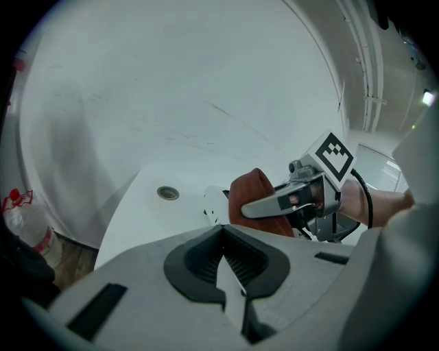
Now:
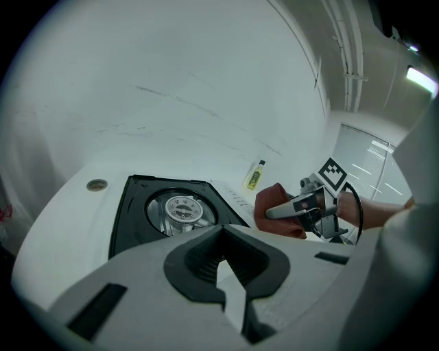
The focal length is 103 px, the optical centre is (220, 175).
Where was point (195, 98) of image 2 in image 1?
[256, 124]
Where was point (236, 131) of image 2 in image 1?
[278, 154]
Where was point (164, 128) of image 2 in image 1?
[229, 147]
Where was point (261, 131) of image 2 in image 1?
[295, 154]
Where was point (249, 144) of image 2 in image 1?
[285, 164]
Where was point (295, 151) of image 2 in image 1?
hidden
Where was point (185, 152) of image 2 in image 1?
[240, 168]
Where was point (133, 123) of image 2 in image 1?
[204, 138]
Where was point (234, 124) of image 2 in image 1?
[278, 147]
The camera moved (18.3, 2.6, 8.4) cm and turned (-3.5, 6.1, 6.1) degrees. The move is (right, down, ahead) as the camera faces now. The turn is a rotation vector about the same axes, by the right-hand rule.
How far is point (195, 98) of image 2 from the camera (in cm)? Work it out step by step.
Match in image 1: (256, 124)
Lens distortion: too large to triangulate
Depth ≈ 33.8 cm
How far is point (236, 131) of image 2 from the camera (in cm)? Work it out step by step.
Match in image 1: (278, 154)
Lens distortion: too large to triangulate
Depth ≈ 49.7 cm
